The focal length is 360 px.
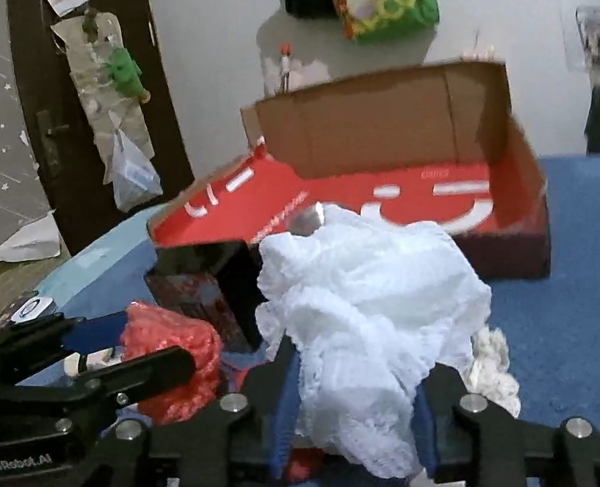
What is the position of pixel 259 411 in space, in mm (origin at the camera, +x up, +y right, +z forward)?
(-40, -11, 79)

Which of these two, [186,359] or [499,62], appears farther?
[499,62]

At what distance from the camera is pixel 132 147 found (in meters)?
1.330

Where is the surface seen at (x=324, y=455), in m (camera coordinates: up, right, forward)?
(-0.099, 0.009, 0.146)

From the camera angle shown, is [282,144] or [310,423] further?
[282,144]

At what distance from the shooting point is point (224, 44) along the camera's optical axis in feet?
4.630

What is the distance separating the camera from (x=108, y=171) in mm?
1328

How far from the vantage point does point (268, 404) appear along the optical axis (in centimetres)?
8.1

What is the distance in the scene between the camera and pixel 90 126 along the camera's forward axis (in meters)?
1.250

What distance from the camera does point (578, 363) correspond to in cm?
13.7

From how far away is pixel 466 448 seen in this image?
6.2 centimetres

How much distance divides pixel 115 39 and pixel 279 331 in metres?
1.707

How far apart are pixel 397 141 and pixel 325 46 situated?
3.324 feet

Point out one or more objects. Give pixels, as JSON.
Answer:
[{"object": "red net", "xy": [169, 343]}]

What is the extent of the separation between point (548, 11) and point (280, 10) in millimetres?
1027

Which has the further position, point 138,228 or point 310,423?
point 138,228

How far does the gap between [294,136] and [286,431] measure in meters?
0.485

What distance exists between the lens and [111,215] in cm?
137.2
